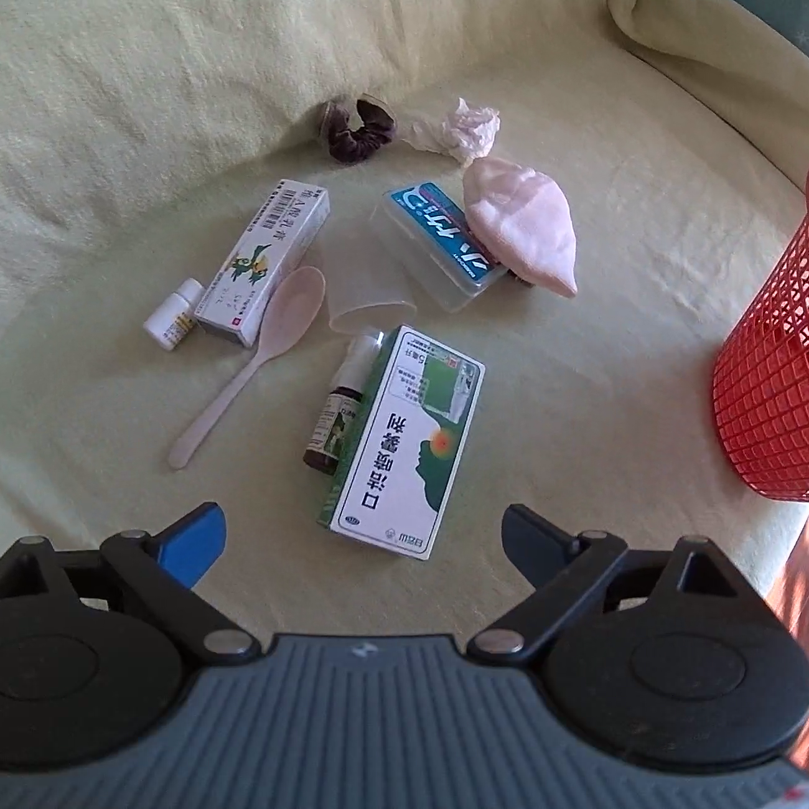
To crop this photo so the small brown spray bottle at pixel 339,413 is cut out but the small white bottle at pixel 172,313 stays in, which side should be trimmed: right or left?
Right

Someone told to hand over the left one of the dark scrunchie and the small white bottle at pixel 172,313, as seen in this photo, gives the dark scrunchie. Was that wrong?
Yes

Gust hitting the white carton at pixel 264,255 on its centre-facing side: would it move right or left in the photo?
Left

